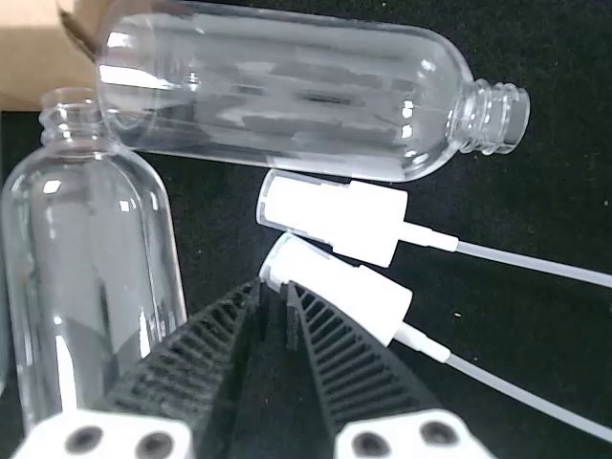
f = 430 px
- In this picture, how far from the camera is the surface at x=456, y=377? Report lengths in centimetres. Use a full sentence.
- The z-distance from the camera to the surface at x=456, y=377 is 15.5 centimetres.
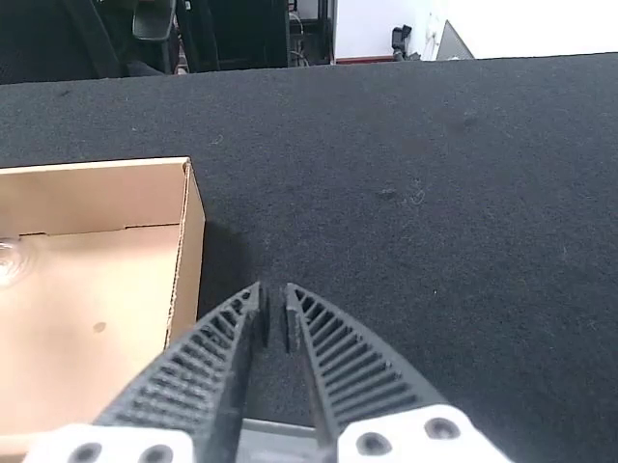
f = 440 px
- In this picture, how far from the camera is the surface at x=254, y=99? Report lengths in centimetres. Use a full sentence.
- The z-distance from the camera to the surface at x=254, y=99 is 33.7 centimetres.
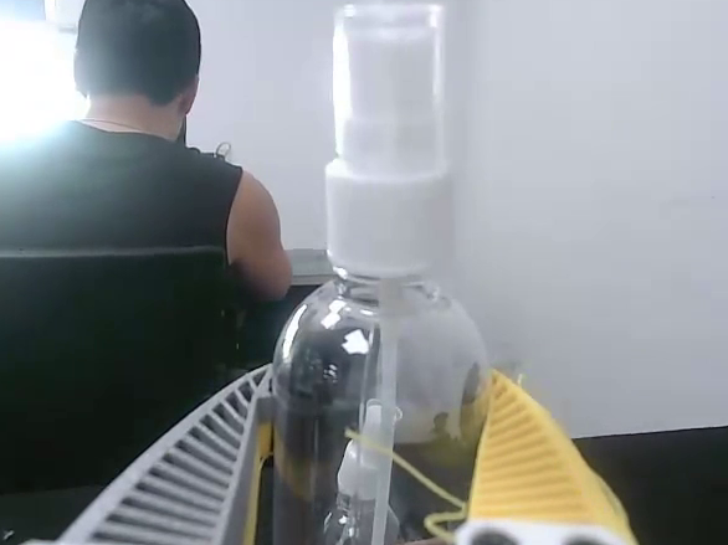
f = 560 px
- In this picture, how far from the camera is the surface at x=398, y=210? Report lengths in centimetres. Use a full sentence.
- The z-distance from the camera to the surface at x=398, y=210 is 10.1 centimetres.
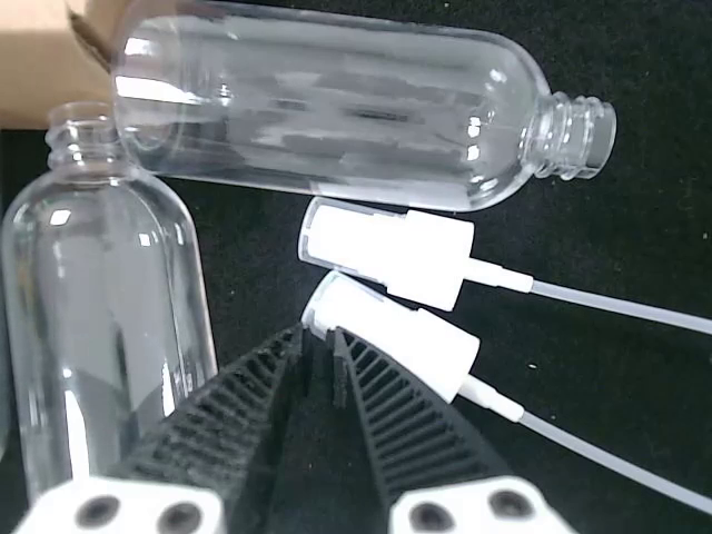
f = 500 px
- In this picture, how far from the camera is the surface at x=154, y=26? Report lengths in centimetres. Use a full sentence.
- The z-distance from the camera to the surface at x=154, y=26 is 12.8 centimetres.
